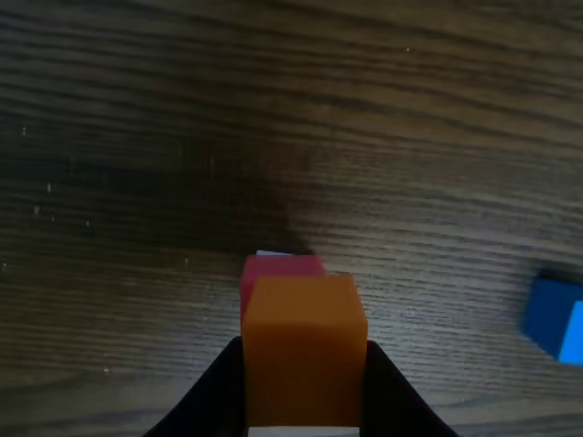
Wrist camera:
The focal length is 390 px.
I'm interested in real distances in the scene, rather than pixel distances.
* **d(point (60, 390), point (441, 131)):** 19.7 cm
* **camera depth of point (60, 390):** 17.3 cm
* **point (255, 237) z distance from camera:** 16.4 cm
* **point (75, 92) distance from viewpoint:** 15.3 cm
